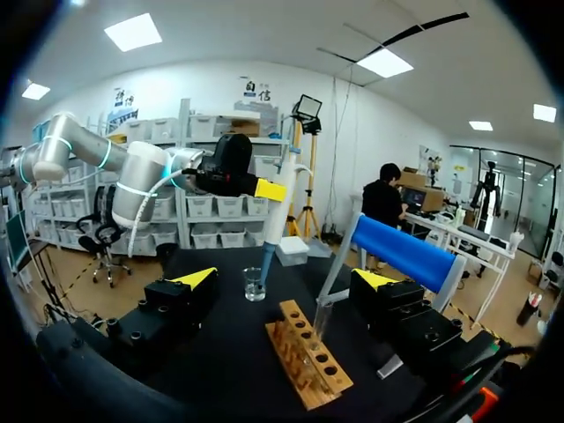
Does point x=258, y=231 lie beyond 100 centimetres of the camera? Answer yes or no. yes
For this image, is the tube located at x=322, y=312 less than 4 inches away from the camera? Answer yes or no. no
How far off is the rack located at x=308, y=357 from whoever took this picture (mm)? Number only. 233
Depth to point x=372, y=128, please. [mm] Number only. 2795
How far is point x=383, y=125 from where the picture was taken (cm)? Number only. 286.3
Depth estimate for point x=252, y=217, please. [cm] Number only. 198.5
